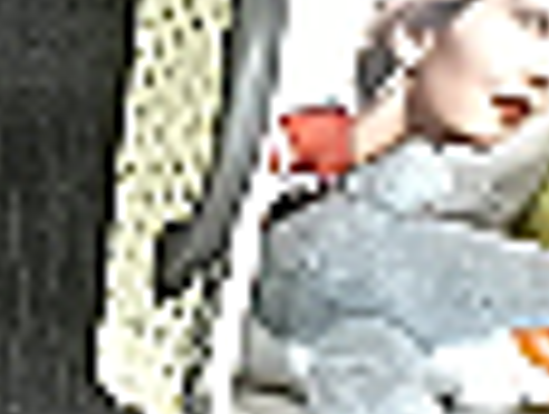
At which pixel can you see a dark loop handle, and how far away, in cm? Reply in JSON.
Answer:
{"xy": [235, 72], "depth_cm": 25.6}

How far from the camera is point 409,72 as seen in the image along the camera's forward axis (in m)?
0.365

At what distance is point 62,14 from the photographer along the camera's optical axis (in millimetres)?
445

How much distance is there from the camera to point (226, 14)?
33.3 cm

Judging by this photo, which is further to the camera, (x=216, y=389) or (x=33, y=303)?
(x=33, y=303)

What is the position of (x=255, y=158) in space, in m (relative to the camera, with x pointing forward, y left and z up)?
(0.264, 0.006, 0.015)

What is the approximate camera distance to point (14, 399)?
1.429 ft

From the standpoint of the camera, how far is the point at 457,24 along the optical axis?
35.4cm

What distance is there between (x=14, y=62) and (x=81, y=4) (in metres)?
0.046

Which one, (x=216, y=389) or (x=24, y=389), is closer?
(x=216, y=389)

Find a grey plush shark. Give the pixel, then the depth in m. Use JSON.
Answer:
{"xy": [467, 293], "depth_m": 0.351}

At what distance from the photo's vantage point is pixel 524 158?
416mm

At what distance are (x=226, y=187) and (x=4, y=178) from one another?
205mm

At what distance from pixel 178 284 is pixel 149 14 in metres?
0.176

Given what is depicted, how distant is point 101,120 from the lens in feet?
1.483

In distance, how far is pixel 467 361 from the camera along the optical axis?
35.7 centimetres

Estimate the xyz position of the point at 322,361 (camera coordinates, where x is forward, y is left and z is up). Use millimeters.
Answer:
(329, -19, -58)

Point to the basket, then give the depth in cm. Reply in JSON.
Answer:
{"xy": [139, 197], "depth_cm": 41.0}

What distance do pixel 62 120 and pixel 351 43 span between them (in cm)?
17.0
